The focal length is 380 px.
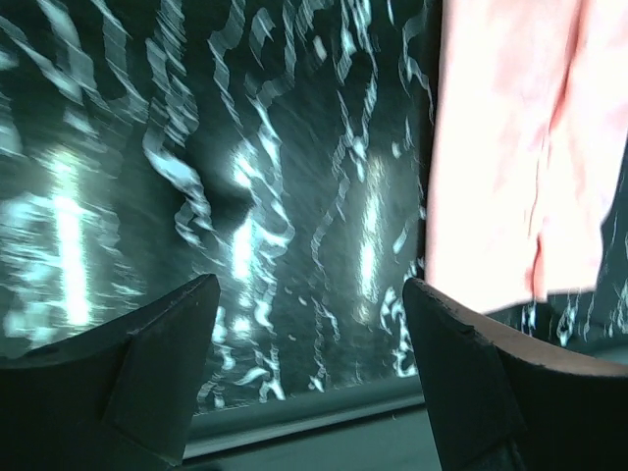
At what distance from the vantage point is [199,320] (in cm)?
12.6

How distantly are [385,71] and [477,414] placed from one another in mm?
244

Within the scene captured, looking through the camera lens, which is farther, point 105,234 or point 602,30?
point 602,30

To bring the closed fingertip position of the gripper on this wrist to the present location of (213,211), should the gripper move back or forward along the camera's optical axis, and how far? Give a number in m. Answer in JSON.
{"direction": "forward", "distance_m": 0.098}

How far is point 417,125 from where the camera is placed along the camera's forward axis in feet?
0.950

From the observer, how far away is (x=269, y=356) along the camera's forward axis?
288 mm

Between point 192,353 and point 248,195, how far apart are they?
0.491ft

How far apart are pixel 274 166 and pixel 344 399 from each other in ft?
0.679

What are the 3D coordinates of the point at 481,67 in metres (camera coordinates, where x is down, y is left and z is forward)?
(-0.132, -0.128, 0.292)

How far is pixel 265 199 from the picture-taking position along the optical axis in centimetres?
25.9

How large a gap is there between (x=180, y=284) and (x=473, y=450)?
207 mm

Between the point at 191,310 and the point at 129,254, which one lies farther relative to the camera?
the point at 129,254

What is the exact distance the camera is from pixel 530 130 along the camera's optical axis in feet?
1.068

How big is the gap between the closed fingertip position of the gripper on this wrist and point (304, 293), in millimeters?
140

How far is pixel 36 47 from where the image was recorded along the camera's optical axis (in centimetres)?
19.4

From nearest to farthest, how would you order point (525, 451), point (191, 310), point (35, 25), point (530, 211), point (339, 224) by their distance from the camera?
point (525, 451), point (191, 310), point (35, 25), point (339, 224), point (530, 211)

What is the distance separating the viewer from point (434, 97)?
0.290 metres

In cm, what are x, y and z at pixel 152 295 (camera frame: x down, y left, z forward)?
(3.7, 10.5, 24.5)

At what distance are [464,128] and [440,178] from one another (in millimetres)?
45

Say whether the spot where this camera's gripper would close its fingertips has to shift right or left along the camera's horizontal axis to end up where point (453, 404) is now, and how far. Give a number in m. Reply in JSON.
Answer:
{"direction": "right", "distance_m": 0.038}

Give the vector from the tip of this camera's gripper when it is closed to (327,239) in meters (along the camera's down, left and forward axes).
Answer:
(-0.019, -0.011, 0.134)

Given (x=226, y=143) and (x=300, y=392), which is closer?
(x=226, y=143)

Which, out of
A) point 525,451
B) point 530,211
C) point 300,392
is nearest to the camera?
point 525,451

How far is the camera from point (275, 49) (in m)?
0.239

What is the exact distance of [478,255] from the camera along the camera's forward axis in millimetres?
333

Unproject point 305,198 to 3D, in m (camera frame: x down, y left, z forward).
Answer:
(-0.028, 0.007, 0.270)

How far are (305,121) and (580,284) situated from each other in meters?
0.337
